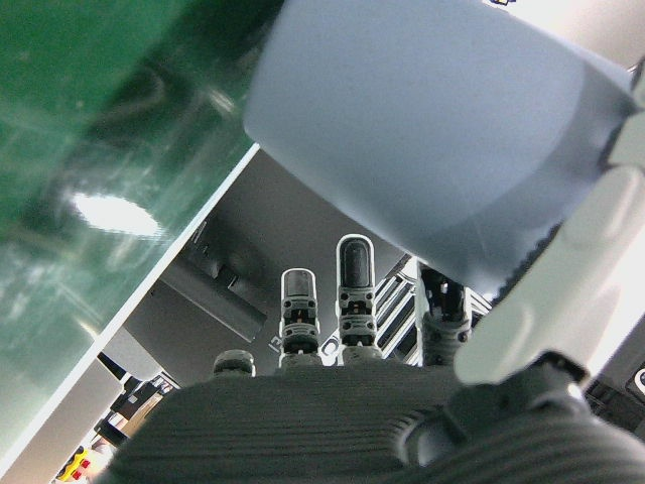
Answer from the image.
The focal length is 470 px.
**Question:** For this image, determine the depth of the surface at 417,229.
**Answer:** 12.0 centimeters

**Question:** How far into the scene is the surface at 218,257, counting from the camera?
**Answer:** 62.9 centimeters

**Question:** Give the depth of the surface at 406,109 relative to the camera.
**Answer:** 10.5 centimeters

**Question:** depth check: the surface at 102,329 beyond the surface at 518,80? True or false?
**Answer:** true

